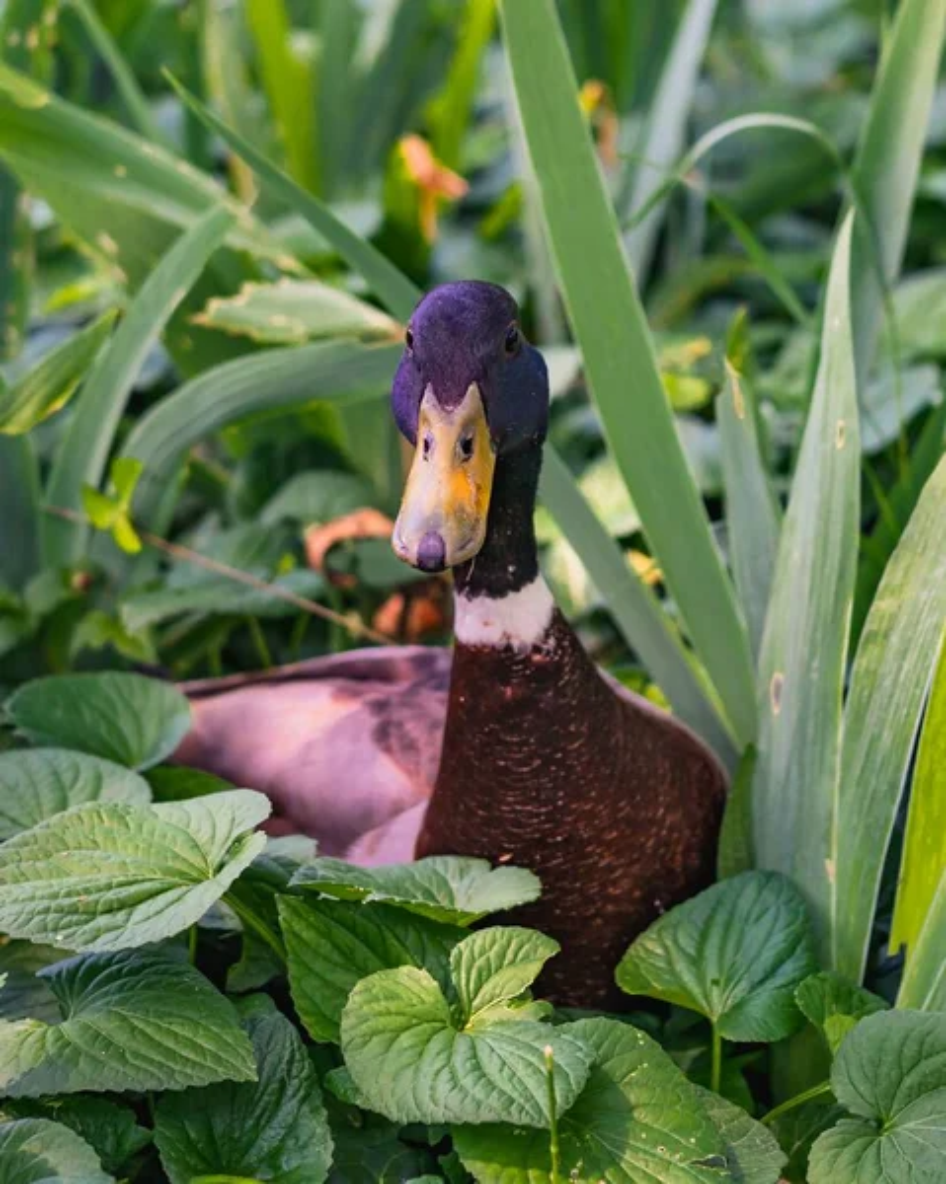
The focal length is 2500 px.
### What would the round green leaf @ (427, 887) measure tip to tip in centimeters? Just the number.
7

